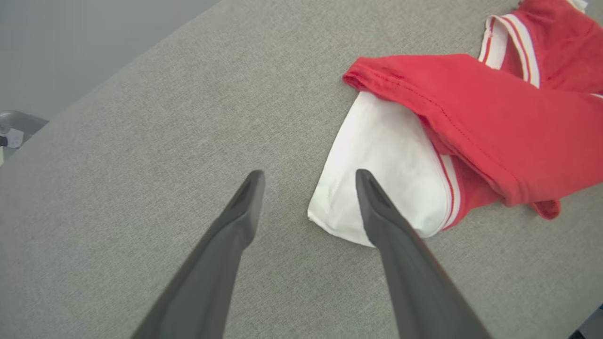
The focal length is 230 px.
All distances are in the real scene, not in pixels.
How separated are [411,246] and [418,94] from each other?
0.14 metres

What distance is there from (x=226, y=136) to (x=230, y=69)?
0.07 m

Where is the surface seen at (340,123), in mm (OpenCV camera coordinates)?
(36, -37, 211)

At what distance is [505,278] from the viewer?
188mm

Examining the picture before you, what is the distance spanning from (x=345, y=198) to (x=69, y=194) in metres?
0.28

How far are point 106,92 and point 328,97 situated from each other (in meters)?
0.25

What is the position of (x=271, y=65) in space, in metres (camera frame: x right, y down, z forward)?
(-0.030, -0.098, 0.231)

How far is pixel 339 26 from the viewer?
0.23 metres

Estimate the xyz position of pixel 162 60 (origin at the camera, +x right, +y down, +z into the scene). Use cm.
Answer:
(-15.5, -11.5, 25.2)

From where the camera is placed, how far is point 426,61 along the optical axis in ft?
0.57

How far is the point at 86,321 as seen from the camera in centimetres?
19.8

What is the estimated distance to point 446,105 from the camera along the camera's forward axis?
163mm

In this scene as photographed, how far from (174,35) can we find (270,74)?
137 mm

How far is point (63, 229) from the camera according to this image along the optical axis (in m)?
0.22

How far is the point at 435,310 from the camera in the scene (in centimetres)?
5.1

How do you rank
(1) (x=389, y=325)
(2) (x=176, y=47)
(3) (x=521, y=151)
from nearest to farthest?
(3) (x=521, y=151) < (1) (x=389, y=325) < (2) (x=176, y=47)

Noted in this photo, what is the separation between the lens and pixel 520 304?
0.19m

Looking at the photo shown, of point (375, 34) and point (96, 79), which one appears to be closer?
point (375, 34)

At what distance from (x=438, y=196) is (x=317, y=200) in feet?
0.29

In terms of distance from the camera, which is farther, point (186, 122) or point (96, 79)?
point (96, 79)

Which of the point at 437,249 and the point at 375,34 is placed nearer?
the point at 437,249

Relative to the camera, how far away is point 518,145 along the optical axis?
0.16 metres

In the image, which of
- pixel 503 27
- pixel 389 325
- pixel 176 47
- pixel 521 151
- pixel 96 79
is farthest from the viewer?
pixel 96 79
